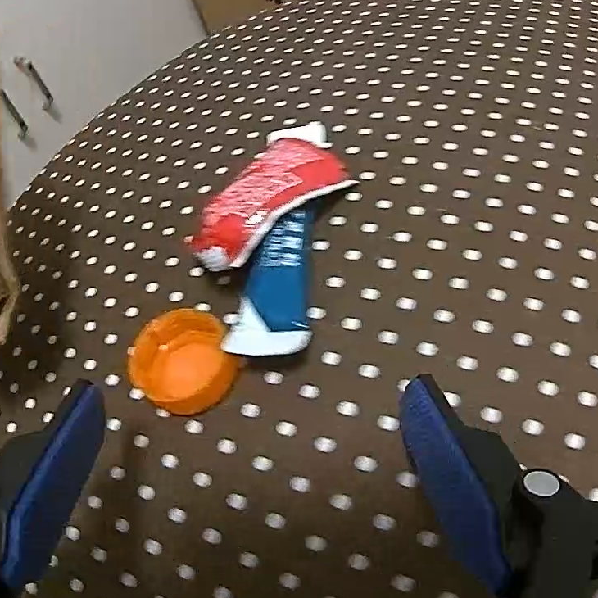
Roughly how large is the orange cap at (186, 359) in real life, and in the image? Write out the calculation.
Real size ~ 3.2 cm
Opposite edges: (149, 400), (220, 322)
Size in the image = sqrt((220 - 149)**2 + (400 - 322)**2) = 105 px
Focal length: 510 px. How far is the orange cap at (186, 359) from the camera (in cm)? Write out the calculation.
Depth = focal length * real size / size in the image = 510 * 3.2 / 105 = 15.5 cm
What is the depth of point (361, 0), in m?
0.282
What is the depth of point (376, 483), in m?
0.115
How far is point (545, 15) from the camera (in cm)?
22.2
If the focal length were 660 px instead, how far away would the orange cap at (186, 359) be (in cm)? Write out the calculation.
Depth = focal length * real size / size in the image = 660 * 3.2 / 105 = 20.1 cm
